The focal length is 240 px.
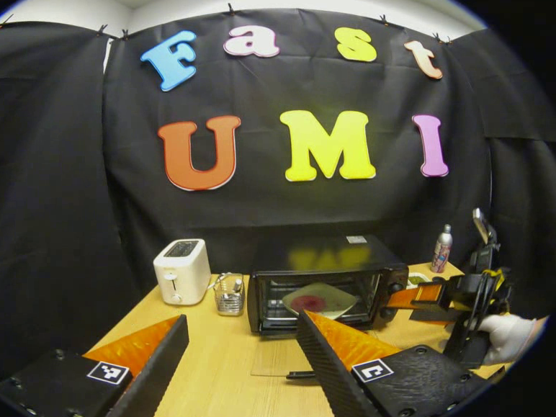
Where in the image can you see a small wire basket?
(230,295)

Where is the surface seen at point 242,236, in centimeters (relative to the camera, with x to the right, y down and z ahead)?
(-12.1, 10.9, 77.7)

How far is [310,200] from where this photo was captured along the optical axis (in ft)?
2.526

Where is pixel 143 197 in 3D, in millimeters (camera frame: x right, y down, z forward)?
(-478, -50, 725)

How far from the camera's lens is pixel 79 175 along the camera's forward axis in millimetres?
531

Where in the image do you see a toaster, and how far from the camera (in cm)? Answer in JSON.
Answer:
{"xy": [181, 271], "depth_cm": 51.0}

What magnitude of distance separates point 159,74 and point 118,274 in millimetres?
919

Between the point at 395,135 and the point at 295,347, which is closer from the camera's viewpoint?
the point at 295,347

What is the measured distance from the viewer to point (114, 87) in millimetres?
600

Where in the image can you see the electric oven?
(325, 283)

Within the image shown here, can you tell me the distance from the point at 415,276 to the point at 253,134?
750mm

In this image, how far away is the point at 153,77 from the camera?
677 millimetres

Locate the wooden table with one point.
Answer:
[232, 409]

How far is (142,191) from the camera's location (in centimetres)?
72.0

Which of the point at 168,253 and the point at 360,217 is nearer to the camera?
the point at 168,253

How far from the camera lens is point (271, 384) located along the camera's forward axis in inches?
11.48

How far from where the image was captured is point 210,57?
0.685 metres

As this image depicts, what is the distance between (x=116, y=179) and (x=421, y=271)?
3.753ft

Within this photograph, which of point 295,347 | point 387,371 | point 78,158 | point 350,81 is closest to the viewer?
point 387,371

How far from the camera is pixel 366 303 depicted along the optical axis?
1.473 ft

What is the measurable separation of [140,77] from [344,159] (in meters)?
0.866
